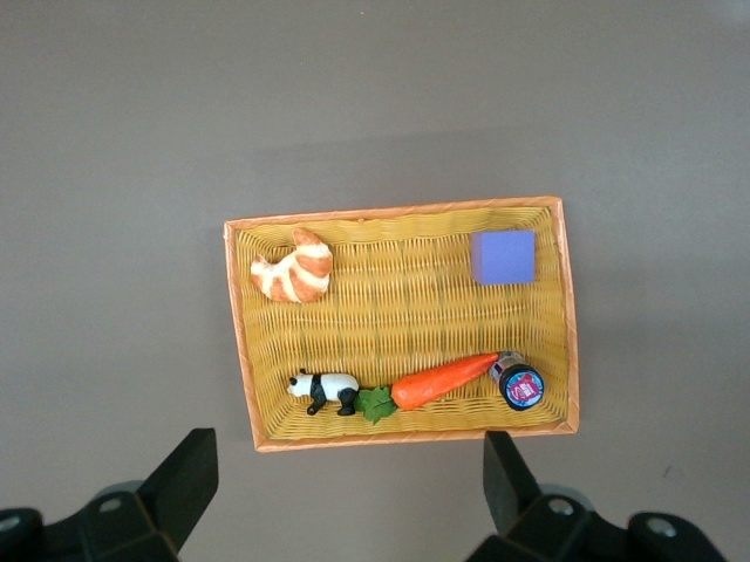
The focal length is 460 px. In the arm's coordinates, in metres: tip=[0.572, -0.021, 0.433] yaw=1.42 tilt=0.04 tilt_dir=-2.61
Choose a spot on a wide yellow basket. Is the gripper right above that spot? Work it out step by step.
Wide yellow basket: pixel (402, 310)
Where the gripper would land: (380, 315)
Gap right in the picture ≈ 0.028 m
Gap up in the picture ≈ 0.006 m
Picture right, in the arm's axes = (cos(yaw), sin(yaw)) = (cos(1.42), sin(1.42)) = (0.150, 0.989)
Picture up, in the arm's axes = (-sin(yaw), cos(yaw)) = (-0.989, 0.150)
Move = gap right · picture right + gap up · picture up = 0.028 · (0.150, 0.989) + 0.006 · (-0.989, 0.150) = (-0.002, 0.029) m
Target = tip + move = (0.572, -0.021) + (-0.002, 0.029) = (0.570, 0.008) m
Distance to move = √((-0.002)² + 0.029²) = 0.029 m
Lined up (within 0.02 m)? 0.029 ≥ 0.02, so no
